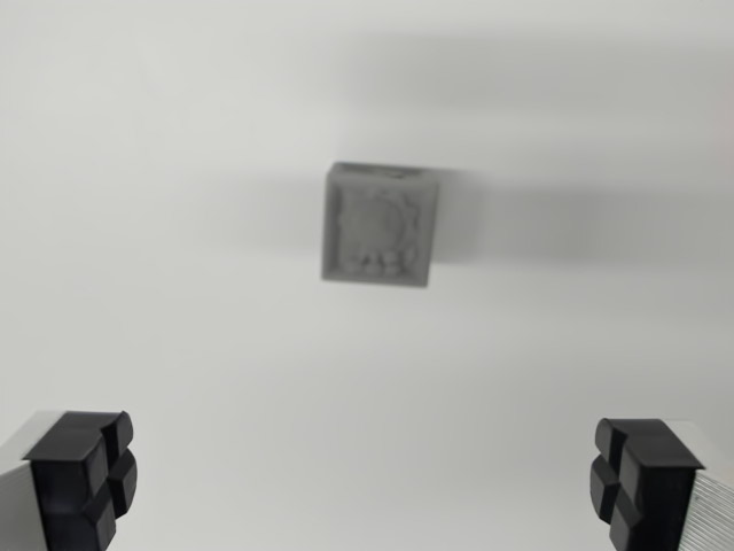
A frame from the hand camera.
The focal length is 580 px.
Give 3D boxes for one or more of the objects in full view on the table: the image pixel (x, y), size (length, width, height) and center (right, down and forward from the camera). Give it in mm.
1. gray cube block: [380, 222]; [53, 53, 54]; [7, -30, 307] mm

